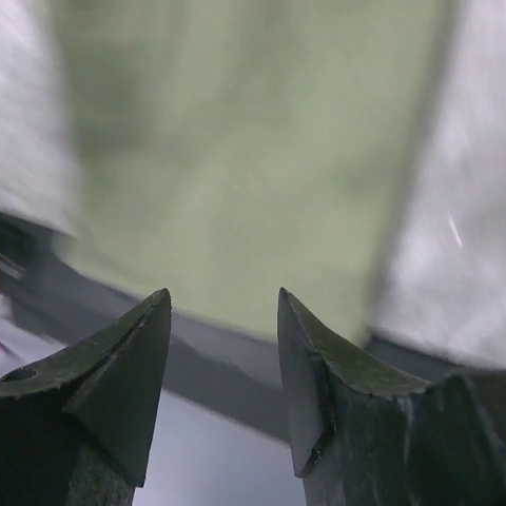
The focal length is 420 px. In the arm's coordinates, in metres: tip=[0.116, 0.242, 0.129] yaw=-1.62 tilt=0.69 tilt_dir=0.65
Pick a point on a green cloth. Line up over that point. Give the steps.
Green cloth: pixel (246, 129)
Going straight down, the gripper lands at: (327, 214)
Gap right in the image ≈ -0.055 m
Gap up in the image ≈ 0.048 m
Image right, in the arm's axes = (cos(yaw), sin(yaw)) = (cos(-1.62), sin(-1.62)) = (-0.049, -0.999)
Image up, in the arm's axes = (-sin(yaw), cos(yaw)) = (0.999, -0.049)
Move = gap right × image right + gap up × image up = -0.055 × (-0.049, -0.999) + 0.048 × (0.999, -0.049) = (0.051, 0.053) m
Goal = tip + move = (0.116, 0.242) + (0.051, 0.053) = (0.167, 0.295) m
Length of the move = √(0.051² + 0.053²) = 0.074 m
Lined up already (within 0.02 m)? 0.074 ≥ 0.02, so no
